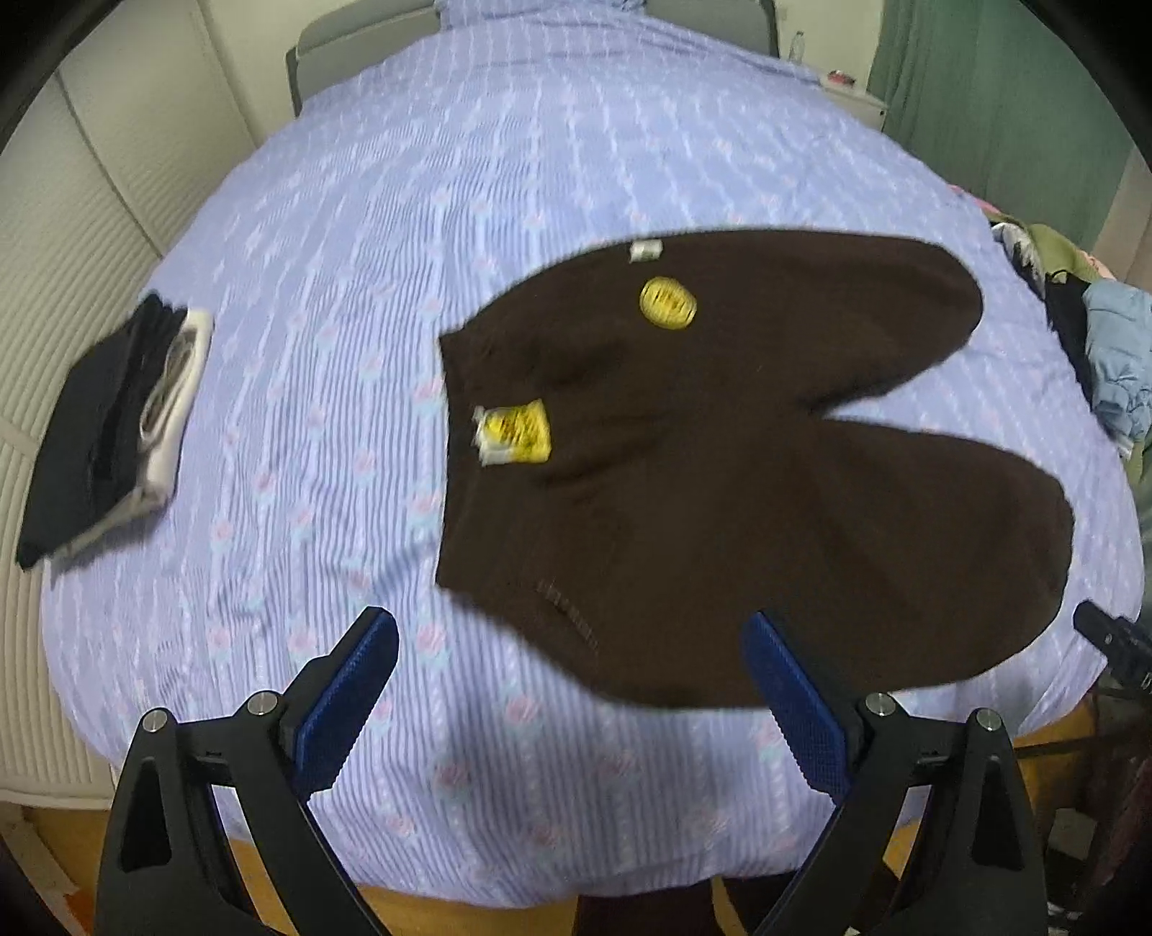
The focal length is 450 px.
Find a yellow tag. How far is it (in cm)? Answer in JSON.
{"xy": [514, 433], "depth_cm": 24.8}
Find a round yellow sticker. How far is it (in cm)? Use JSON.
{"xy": [667, 303], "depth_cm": 30.1}
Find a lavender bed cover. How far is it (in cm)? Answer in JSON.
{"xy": [359, 289], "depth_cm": 35.9}
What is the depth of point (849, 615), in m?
0.221
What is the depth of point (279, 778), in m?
0.049
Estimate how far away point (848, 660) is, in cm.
21.5
